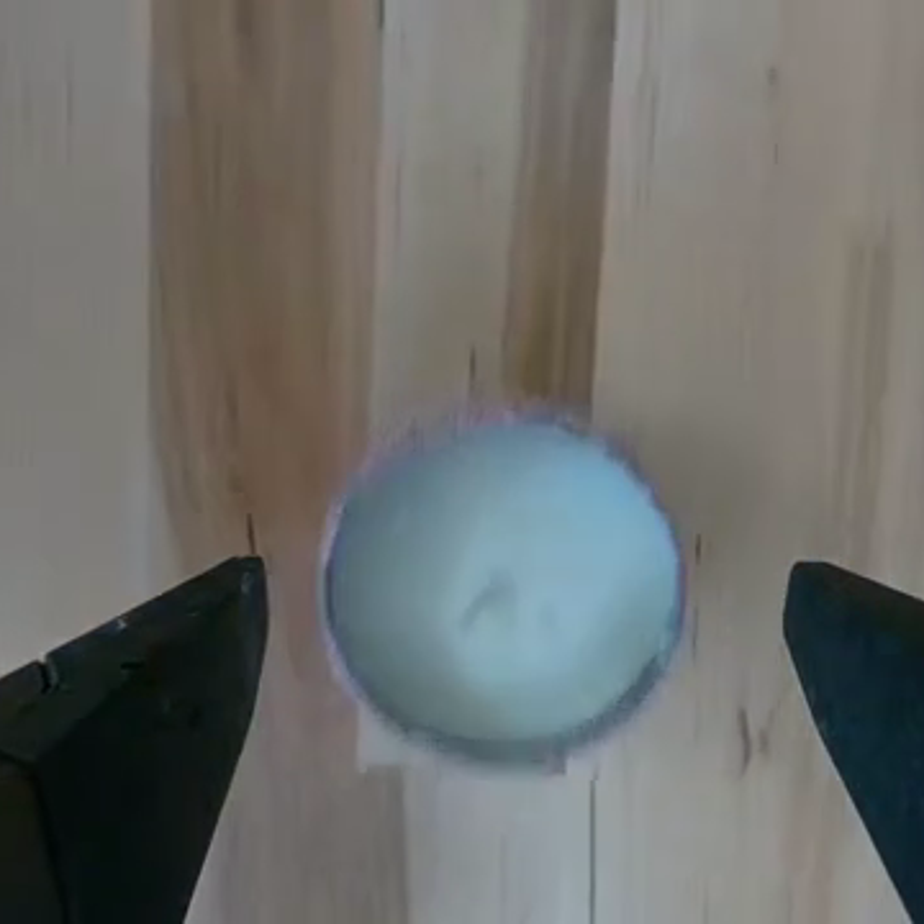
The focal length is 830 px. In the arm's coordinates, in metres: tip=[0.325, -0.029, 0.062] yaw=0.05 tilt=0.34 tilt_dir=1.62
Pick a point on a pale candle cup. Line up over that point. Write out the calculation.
Pale candle cup: pixel (501, 591)
Where the gripper would land: (516, 581)
Gap right in the picture ≈ -0.002 m
Gap up in the picture ≈ -0.001 m
Picture right, in the arm's axes = (cos(yaw), sin(yaw)) = (cos(0.05), sin(0.05)) = (0.999, 0.050)
Picture up, in the arm's axes = (-sin(yaw), cos(yaw)) = (-0.050, 0.999)
Move = gap right × picture right + gap up × picture up = -0.002 × (0.999, 0.050) + (-0.001) × (-0.050, 0.999) = (-0.002, -0.001) m
Goal = tip + move = (0.325, -0.029) + (-0.002, -0.001) = (0.323, -0.030) m
Length of the move = √((-0.002)² + (-0.001)²) = 0.002 m
Already lined up (within 0.02 m)? 0.002 < 0.02, so yes
